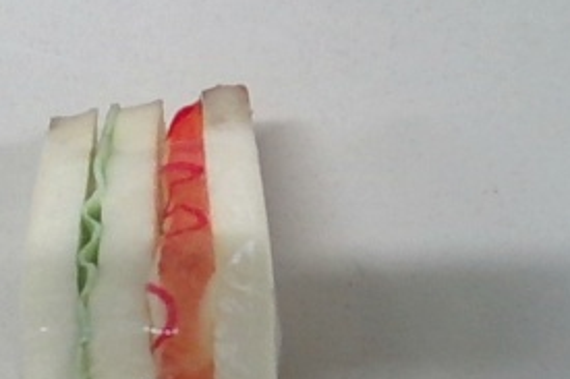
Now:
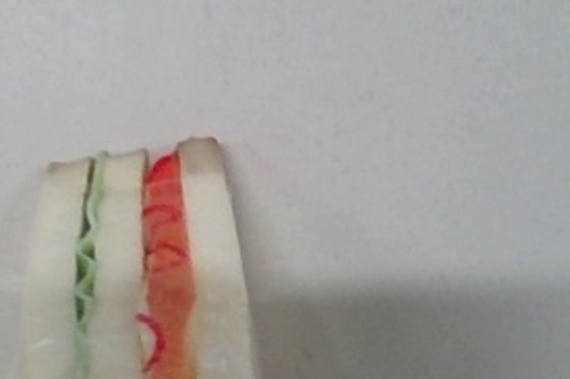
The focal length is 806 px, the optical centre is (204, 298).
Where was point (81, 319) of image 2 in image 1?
moved
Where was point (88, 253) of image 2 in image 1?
moved
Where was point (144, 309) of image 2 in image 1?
moved
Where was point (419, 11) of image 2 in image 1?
out of view
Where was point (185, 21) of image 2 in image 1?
out of view
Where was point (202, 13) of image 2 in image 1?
out of view
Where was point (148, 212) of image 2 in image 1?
moved
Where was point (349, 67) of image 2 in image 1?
out of view
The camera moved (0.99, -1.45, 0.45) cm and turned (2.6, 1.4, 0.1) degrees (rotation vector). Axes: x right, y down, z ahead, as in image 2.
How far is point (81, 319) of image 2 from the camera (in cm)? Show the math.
Same point in image 1: it moved, so can't triangulate
Depth by eye ≈ 17.6 cm
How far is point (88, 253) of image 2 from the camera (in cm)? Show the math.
Same point in image 1: it moved, so can't triangulate
Depth by eye ≈ 18.7 cm
